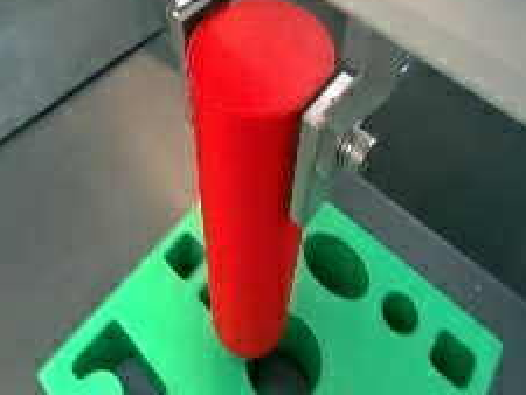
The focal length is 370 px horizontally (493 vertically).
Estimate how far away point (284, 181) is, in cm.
12.9
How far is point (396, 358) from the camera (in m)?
0.247
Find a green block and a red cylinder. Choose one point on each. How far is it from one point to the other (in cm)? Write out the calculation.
Green block: at (398, 379), depth ≈ 24.1 cm
Red cylinder: at (253, 64), depth ≈ 11.9 cm
Gap in the image plane ≈ 15.5 cm
Depth gap = 24.1 - 11.9 = 12.2 cm
Total distance = √(gap in the image plane² + depth gap²) = √(15.5² + 12.2²) = 19.7 cm
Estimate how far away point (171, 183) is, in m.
0.388
